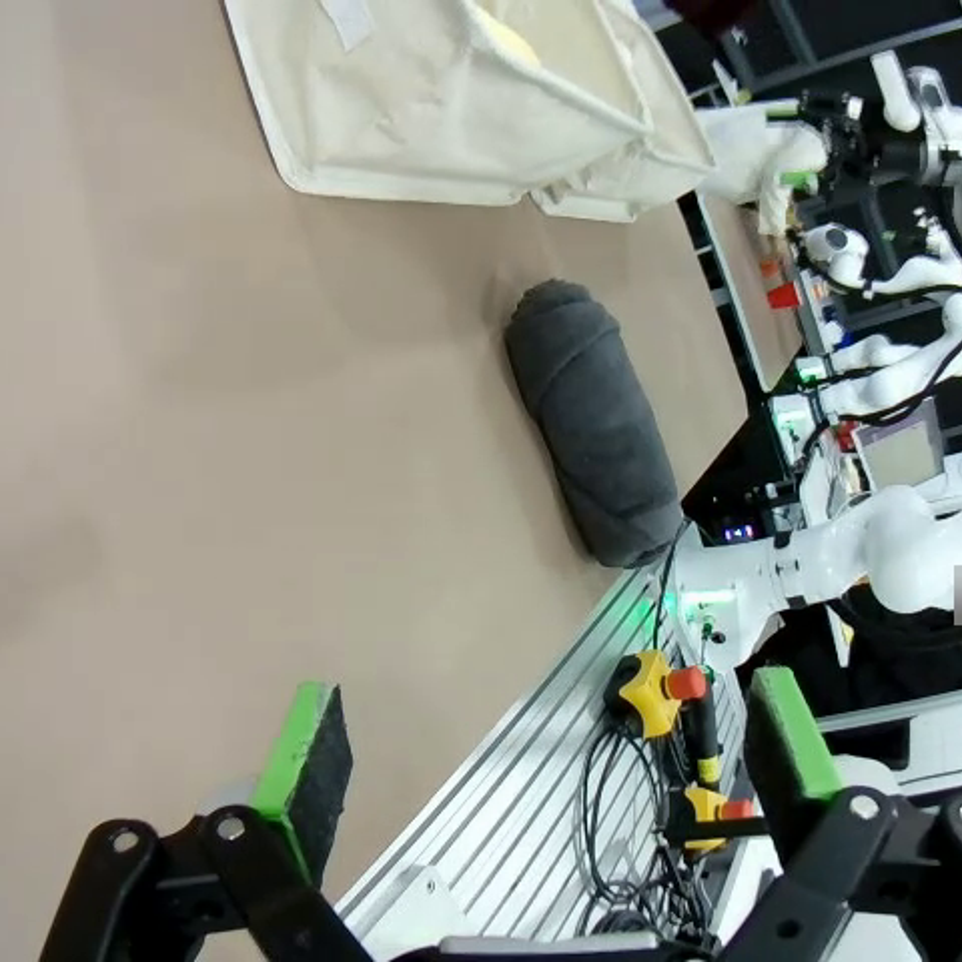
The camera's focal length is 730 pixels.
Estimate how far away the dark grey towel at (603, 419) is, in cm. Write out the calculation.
True size ~ 8.0 cm
Opposite edges: (544, 443), (649, 401)
Size in the image = sqrt((649 - 544)**2 + (443 - 401)**2) = 113 px
Distance from the camera = focal length * true size / size in the image = 730 * 8.0 / 113 = 51.7 cm
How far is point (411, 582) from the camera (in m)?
0.37
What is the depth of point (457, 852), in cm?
53.8
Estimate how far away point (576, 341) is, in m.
0.48
